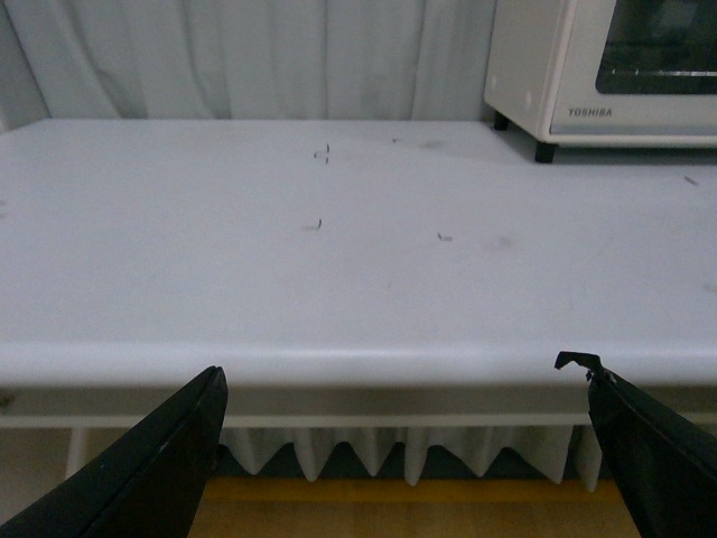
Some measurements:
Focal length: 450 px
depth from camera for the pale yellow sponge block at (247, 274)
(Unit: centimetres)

This image doesn't seem to have a pale yellow sponge block in it.

Which one is farther, camera-wise: the point at (273, 114) or the point at (160, 415)?

It would be the point at (273, 114).

Give the pixel coordinates of an oven.

(549, 67)

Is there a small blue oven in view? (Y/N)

N

